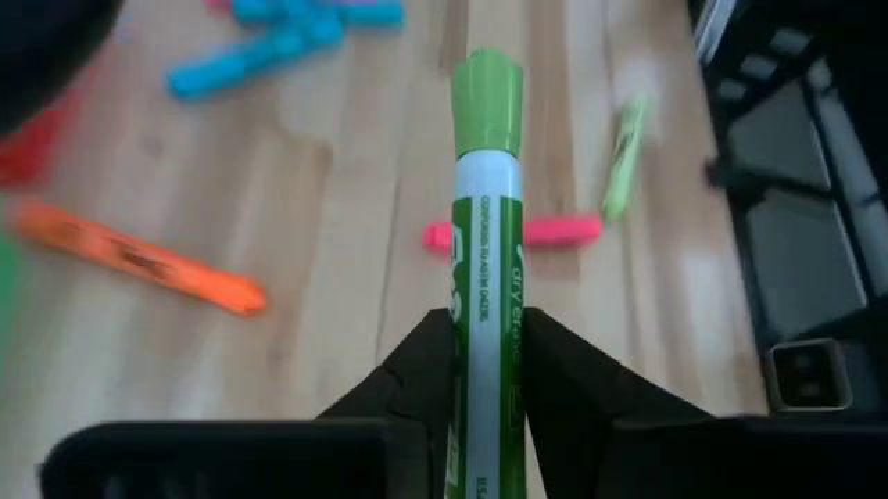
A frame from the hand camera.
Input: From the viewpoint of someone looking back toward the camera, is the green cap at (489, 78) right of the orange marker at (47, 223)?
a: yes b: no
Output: b
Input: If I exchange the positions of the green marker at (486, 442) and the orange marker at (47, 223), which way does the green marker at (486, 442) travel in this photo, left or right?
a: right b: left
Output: b
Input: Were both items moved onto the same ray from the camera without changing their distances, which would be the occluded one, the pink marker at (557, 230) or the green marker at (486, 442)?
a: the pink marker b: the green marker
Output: a
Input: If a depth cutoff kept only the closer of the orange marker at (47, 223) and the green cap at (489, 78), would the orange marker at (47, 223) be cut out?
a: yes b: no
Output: a
